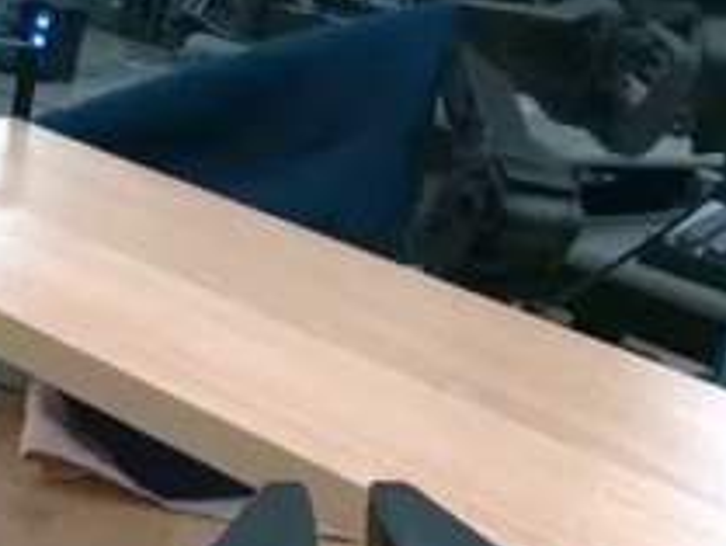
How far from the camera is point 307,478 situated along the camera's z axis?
0.25 metres

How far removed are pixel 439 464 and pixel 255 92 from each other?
1.043 ft

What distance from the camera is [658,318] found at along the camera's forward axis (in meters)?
1.14

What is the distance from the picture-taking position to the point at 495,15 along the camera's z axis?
0.56m

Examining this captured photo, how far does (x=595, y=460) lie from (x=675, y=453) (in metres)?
0.03

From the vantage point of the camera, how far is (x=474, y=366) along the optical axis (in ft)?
1.12

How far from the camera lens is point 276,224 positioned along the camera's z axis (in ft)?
1.47

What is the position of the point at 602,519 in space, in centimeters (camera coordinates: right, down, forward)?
(5.3, 5.6, 26.0)

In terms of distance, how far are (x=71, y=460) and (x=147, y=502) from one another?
0.04 meters

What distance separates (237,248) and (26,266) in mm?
95

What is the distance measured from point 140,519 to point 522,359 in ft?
0.67

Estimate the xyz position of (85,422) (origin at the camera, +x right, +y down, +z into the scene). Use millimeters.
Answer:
(-128, 68, 501)

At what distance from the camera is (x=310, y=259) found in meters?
0.41

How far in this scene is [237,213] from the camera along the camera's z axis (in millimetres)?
451

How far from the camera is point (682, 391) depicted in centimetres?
37.5

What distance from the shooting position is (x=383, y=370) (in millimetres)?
316

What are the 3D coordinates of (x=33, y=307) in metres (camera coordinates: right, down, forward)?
(-0.087, 0.009, 0.288)
